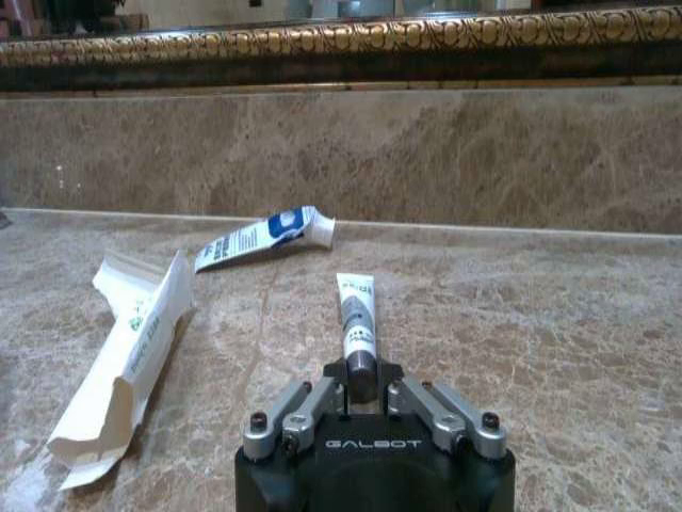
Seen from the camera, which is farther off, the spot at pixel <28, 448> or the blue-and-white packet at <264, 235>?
My answer is the blue-and-white packet at <264, 235>.
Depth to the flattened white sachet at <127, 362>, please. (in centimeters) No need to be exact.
Around 18 cm.
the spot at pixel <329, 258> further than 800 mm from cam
Nope.
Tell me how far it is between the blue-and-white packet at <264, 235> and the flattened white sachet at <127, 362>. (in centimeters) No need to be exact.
Estimated: 20 cm.
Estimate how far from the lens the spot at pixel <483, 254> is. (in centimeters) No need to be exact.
That's 37 cm.
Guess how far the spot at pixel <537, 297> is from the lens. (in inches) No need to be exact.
That's 12 in.
